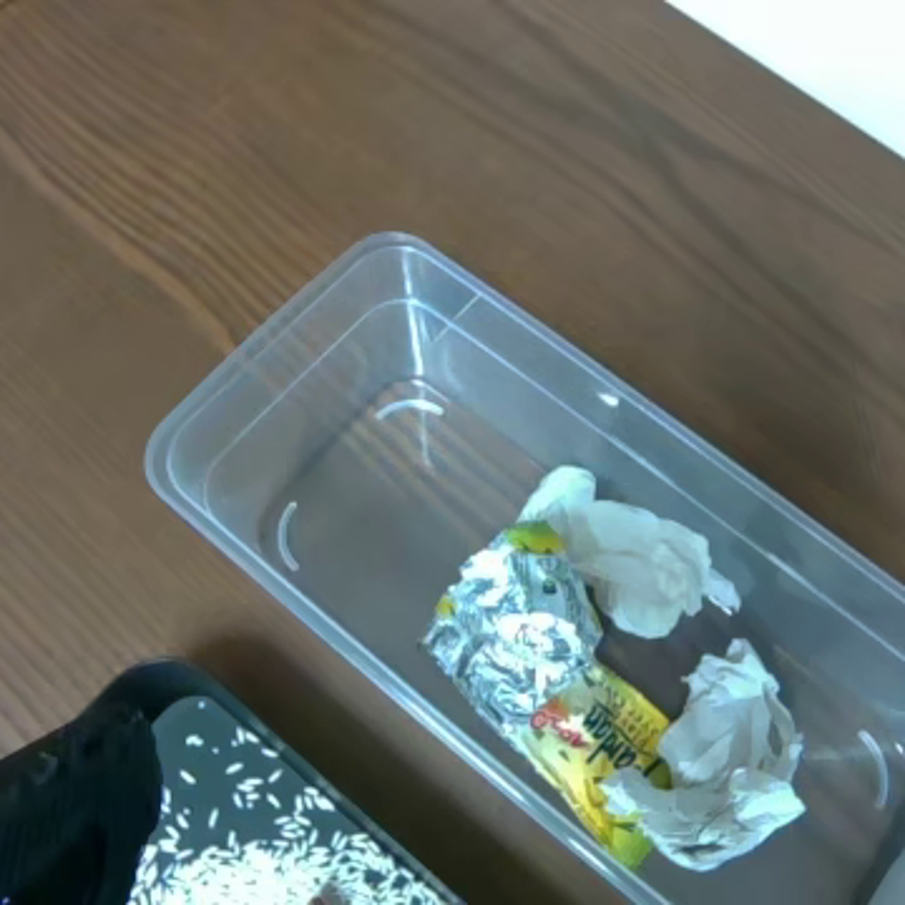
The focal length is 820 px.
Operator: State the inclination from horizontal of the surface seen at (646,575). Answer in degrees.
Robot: 29
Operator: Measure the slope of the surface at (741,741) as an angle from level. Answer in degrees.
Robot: 10
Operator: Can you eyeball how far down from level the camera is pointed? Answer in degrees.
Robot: 68
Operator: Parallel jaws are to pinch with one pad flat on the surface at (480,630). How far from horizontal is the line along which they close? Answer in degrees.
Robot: 45
